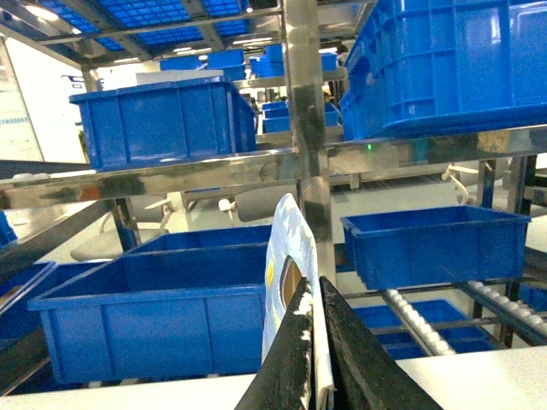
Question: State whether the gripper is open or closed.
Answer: It looks closed.

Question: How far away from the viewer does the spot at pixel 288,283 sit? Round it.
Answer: 15 cm

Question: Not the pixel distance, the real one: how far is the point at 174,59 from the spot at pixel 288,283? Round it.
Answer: 111 cm

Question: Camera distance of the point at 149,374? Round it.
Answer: 64 cm

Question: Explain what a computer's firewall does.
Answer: A firewall monitors network traffic and blocks connections that its rules don't allow.

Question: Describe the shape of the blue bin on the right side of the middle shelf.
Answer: It is rectangular with an open top.

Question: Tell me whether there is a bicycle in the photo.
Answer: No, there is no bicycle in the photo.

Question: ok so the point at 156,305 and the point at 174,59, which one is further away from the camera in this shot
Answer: the point at 174,59

